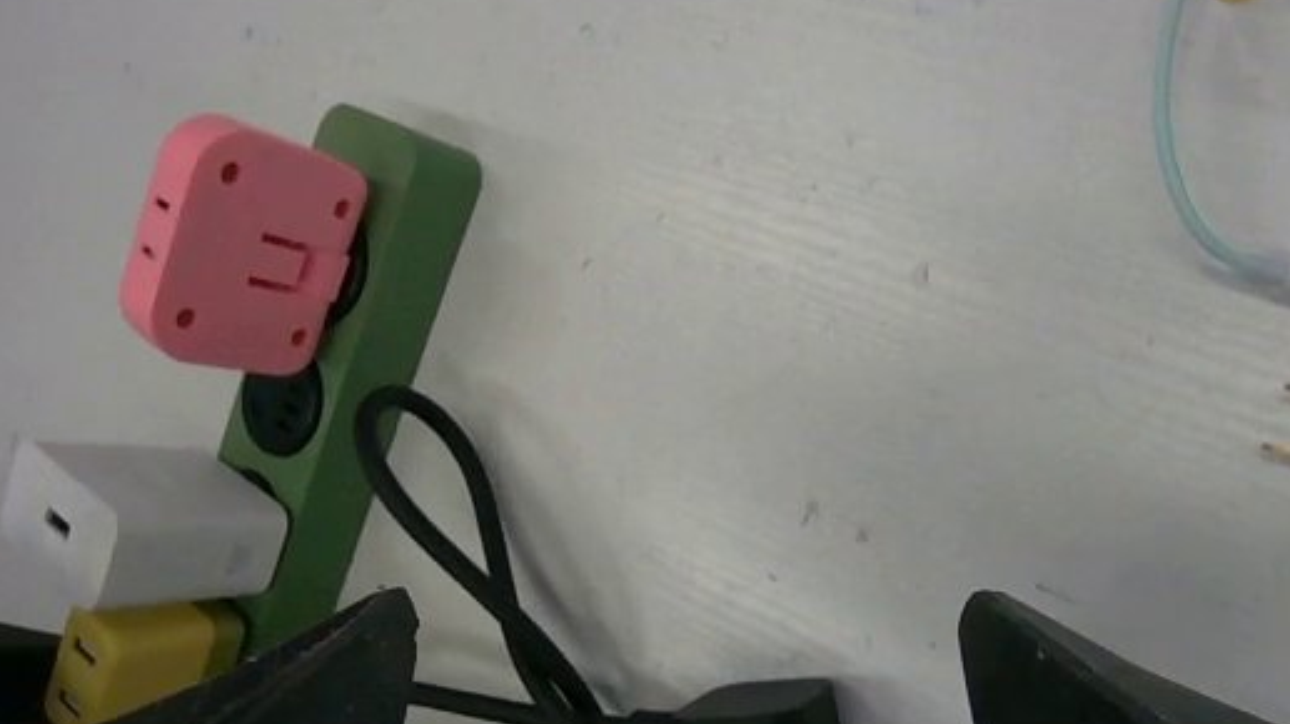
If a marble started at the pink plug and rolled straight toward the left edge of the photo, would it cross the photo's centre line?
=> no
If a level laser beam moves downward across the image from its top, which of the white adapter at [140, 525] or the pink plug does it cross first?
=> the pink plug
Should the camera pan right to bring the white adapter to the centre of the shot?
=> no
